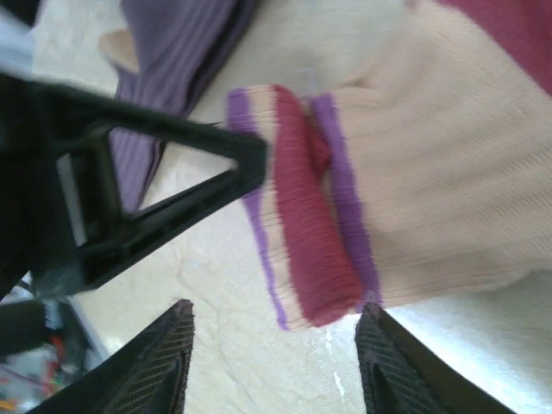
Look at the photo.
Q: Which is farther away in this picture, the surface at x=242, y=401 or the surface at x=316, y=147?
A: The surface at x=242, y=401.
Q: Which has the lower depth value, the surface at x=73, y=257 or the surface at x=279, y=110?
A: The surface at x=73, y=257.
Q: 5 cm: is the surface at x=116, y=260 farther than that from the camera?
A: Yes.
